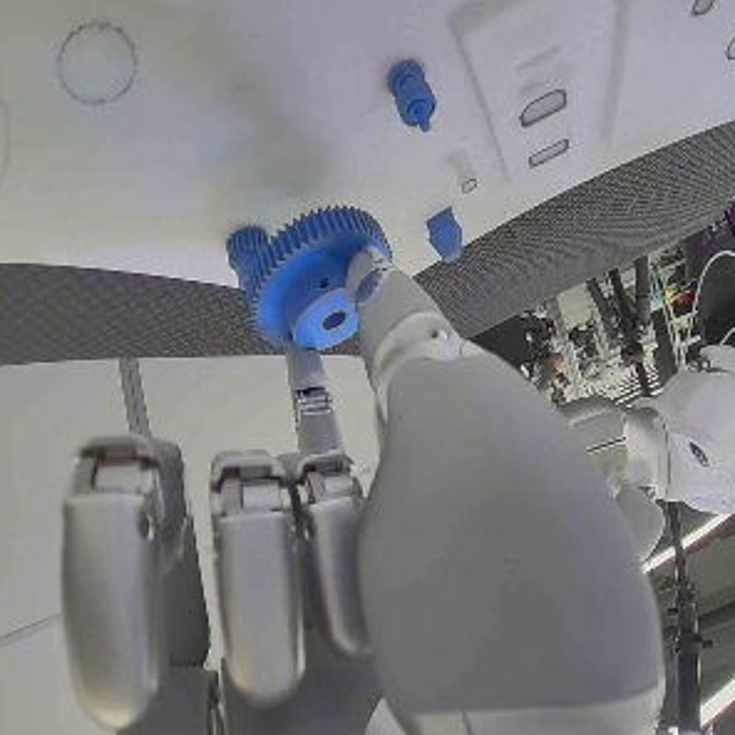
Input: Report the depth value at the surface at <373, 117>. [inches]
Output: 5.1 inches.
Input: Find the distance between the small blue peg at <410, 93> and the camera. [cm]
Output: 10.9 centimeters.
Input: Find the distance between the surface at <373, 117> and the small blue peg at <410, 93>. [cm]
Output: 2.4 centimeters.
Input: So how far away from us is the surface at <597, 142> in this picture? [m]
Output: 0.164 meters.
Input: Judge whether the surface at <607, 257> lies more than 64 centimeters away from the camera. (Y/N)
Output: N.
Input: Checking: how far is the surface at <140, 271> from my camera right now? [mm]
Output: 159 millimeters.
